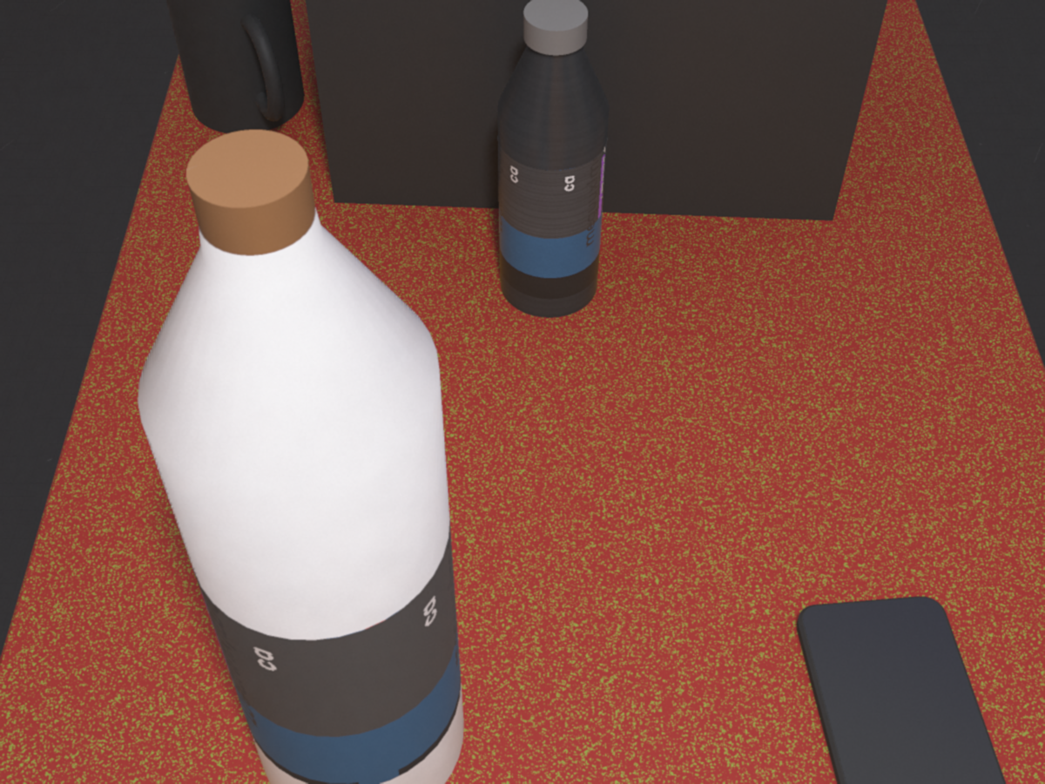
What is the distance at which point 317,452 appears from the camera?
0.348 m

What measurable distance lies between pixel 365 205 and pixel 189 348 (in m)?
0.445

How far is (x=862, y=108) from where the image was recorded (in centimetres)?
84.0

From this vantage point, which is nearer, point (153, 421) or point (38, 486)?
point (153, 421)

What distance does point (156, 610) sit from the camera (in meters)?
0.594

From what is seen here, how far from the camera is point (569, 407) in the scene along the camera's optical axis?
67.4 cm

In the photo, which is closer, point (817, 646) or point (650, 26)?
point (817, 646)

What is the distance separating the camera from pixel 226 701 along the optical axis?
1.852 feet

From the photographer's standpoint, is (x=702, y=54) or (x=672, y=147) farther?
(x=672, y=147)

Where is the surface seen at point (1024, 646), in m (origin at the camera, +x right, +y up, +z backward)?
(0.228, -0.116, -0.583)

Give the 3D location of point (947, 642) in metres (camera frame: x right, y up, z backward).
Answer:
(0.190, -0.112, -0.575)

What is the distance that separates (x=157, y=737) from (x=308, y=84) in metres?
0.465

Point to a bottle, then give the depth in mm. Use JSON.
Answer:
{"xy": [309, 479], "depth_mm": 350}

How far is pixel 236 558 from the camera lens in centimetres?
37.9

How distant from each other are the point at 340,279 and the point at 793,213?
0.479 metres

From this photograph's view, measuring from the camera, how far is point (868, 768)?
0.537 meters

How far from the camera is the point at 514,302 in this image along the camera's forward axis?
28.29 inches

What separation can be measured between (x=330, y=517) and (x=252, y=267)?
0.255 feet
